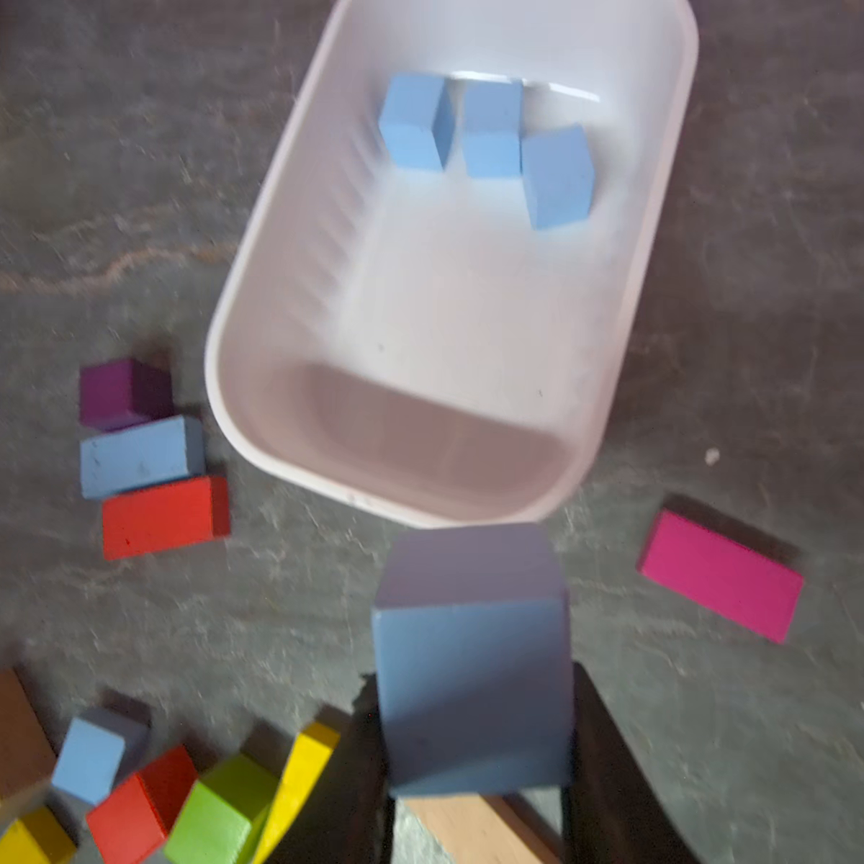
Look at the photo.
Measured side to side, is the blue block located at (471, 604) larger than 1.8 cm? Answer yes or no. Answer: yes
Between the blue block located at (471, 604) and the blue cube located at (418, 112), what's closest to the camera? Tell me briefly. Answer: Should be the blue block.
What distance is the purple block located at (126, 388) from the camera at? In centimetres, please. Tell me briefly. Answer: 24.4 cm or so.
